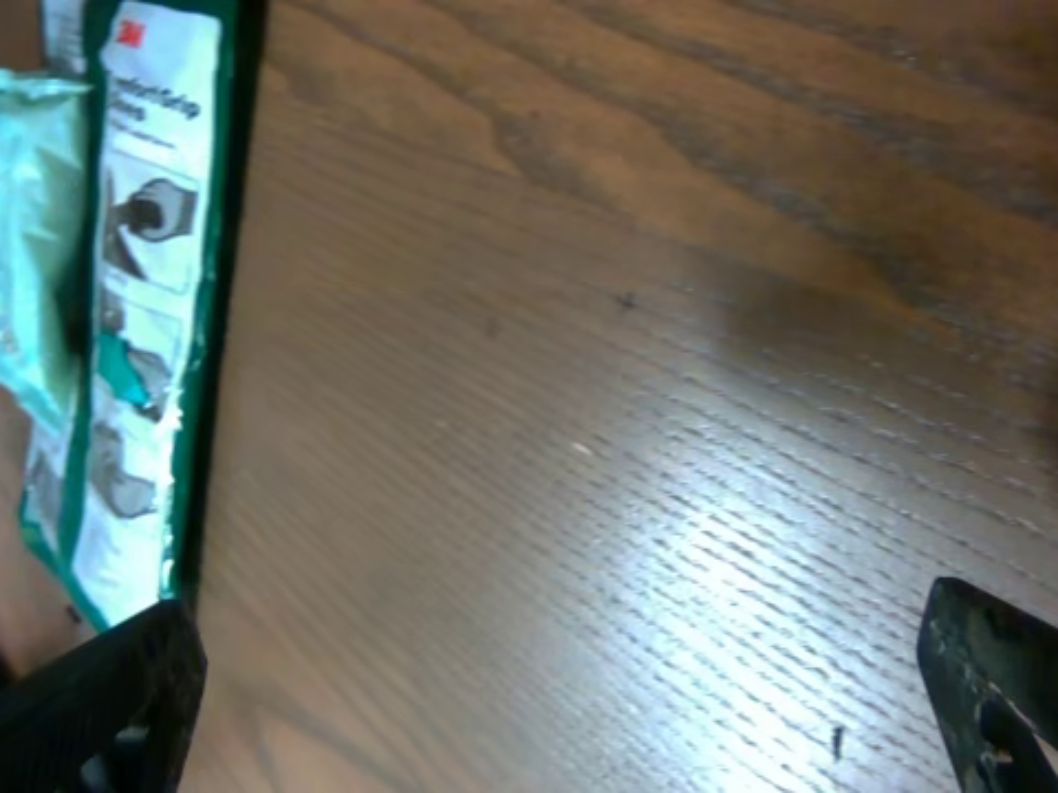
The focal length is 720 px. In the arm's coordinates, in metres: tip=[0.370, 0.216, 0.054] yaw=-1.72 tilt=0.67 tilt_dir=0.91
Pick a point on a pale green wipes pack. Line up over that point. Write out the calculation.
Pale green wipes pack: at (25, 142)
Spot straight below the gripper: (720, 534)
Error right in the picture ≈ -0.241 m
Error up in the picture ≈ 0.102 m
Picture right, in the arm's axes = (cos(yaw), sin(yaw)) = (cos(-1.72), sin(-1.72)) = (-0.149, -0.989)
Picture up, in the arm's axes = (-sin(yaw), cos(yaw)) = (0.989, -0.149)
Move = error right * picture right + error up * picture up = -0.241 * (-0.149, -0.989) + 0.102 * (0.989, -0.149) = (0.137, 0.223) m
Target = tip + move = (0.370, 0.216) + (0.137, 0.223) = (0.507, 0.439) m
Length of the move = sqrt(0.137^2 + 0.223^2) = 0.262 m
Lined up to begin with (within 0.02 m)? 0.262 >= 0.02, so no
